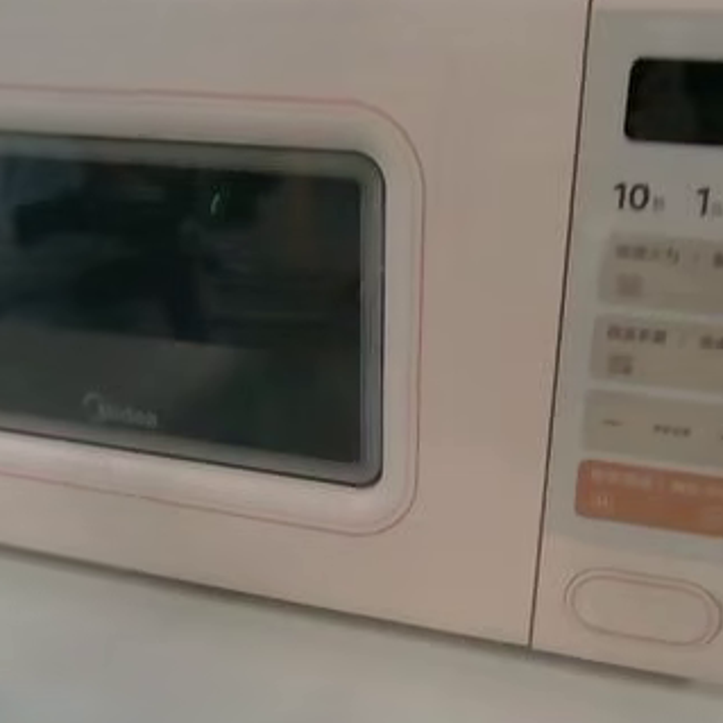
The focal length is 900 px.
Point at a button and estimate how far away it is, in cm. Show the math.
Position in the image: (667, 610)
Opposite edges: (570, 600), (721, 617)
Apparent span = √((721 − 570)² + (617 − 600)²) = 152 px
Real span ≈ 5.4 cm
Depth = focal length × real span ÷ apparent span = 900 × 5.4 ÷ 152 = 32.0 cm
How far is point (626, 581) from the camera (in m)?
0.325
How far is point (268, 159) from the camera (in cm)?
30.0
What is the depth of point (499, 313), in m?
0.297
